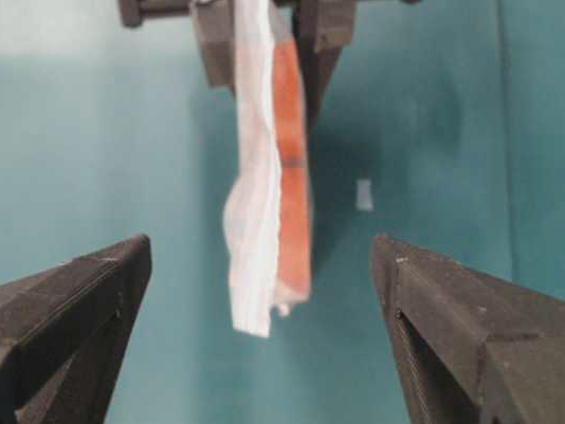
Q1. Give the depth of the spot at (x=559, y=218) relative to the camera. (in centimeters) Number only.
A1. 41.2

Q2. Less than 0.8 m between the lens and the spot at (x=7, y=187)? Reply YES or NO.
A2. YES

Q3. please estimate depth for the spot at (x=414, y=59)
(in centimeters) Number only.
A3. 42.8

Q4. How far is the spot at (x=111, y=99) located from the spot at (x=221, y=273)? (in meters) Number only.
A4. 0.129

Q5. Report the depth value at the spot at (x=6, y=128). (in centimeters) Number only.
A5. 42.9

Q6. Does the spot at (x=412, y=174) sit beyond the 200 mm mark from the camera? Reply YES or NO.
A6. YES

